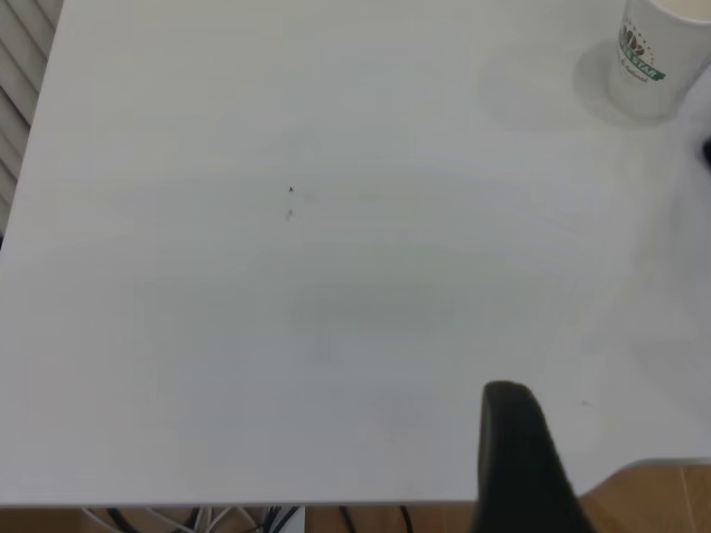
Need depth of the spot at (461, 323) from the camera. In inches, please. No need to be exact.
The depth is 20 in.
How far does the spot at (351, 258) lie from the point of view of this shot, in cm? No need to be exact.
It's 52 cm away.
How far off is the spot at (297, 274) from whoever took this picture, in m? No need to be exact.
0.52 m or so.
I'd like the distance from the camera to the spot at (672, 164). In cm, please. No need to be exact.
About 54 cm.
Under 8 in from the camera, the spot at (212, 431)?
No
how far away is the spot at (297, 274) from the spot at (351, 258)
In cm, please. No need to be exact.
My estimate is 4 cm.
